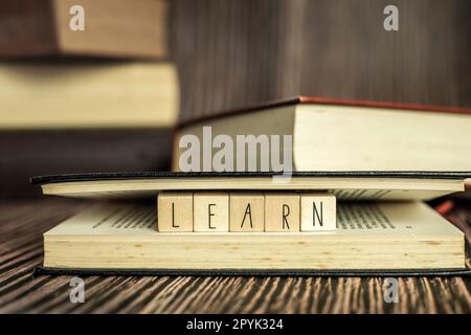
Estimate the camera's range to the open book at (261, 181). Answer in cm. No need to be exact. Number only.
37

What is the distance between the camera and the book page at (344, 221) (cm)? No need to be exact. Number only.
41

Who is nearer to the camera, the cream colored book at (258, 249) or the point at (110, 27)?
cream colored book at (258, 249)

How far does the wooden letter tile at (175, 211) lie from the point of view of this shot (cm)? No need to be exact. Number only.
38

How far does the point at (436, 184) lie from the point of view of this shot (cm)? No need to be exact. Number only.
38

